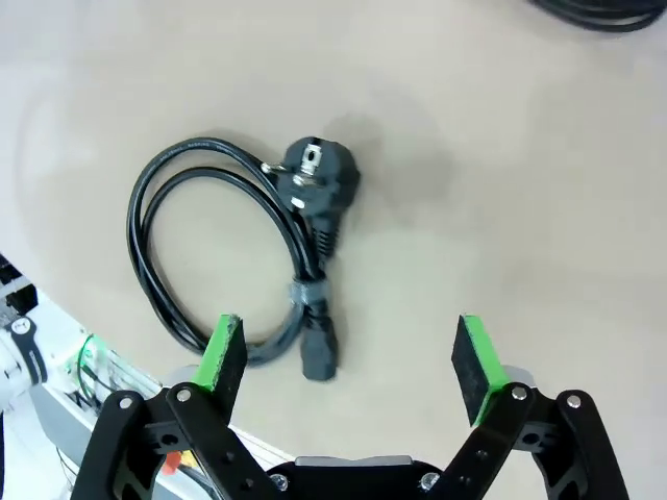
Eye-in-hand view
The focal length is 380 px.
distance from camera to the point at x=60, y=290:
0.335 m.
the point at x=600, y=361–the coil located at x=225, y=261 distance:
0.248 m.
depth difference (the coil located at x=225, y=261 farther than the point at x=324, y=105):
0.055 m.
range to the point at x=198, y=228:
0.240 m.
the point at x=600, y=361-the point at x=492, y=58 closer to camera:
The point at x=492, y=58.
